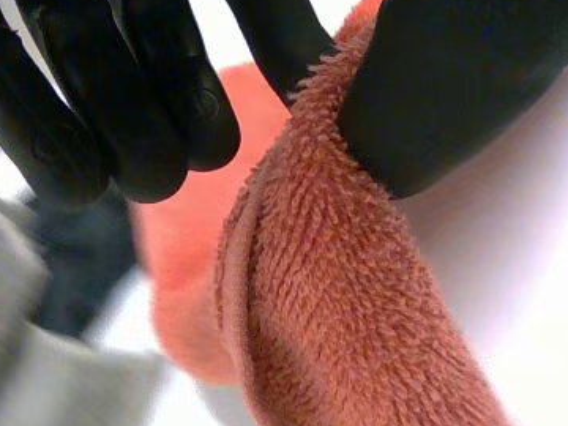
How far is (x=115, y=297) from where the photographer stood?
0.355 meters

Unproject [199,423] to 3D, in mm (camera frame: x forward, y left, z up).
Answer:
(293, 40, -101)

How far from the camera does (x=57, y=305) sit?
14.15 inches

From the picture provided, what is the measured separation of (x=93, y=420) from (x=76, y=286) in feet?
0.285

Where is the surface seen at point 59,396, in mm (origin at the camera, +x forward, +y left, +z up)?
(327, 123, -101)

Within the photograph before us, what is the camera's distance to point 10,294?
35.3 centimetres

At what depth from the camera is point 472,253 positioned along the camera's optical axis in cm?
29.4

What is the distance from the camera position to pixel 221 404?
0.969ft

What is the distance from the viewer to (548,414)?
25.0cm

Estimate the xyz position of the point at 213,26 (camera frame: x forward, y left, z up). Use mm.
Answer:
(480, 55, 146)

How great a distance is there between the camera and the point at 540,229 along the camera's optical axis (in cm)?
28.9

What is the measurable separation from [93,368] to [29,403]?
4.3 cm

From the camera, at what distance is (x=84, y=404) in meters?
0.320

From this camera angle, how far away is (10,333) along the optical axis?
0.349 m
